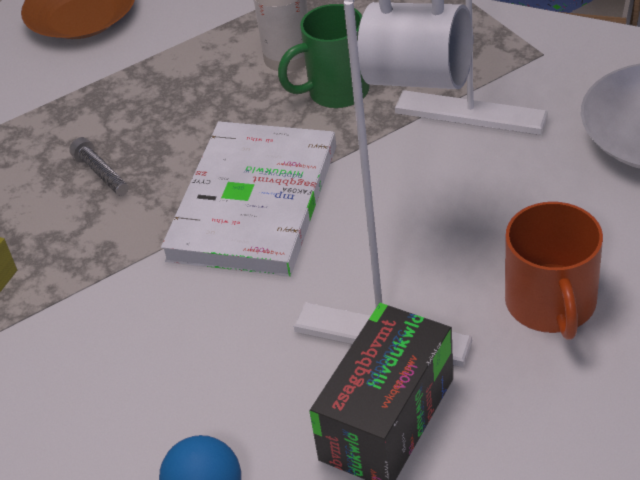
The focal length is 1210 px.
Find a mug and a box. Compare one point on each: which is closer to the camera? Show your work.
Mug: at (555, 247), depth: about 112.3 cm
Box: at (383, 394), depth: about 96.9 cm
Comparison: 96.9 < 112.3
Closer to the camera: box
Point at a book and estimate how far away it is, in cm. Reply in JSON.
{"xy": [251, 198], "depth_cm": 121.7}
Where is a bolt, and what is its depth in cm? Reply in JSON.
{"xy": [97, 165], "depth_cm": 127.8}
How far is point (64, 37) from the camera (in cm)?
144.2
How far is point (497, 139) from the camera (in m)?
1.275
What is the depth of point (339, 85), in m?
1.311
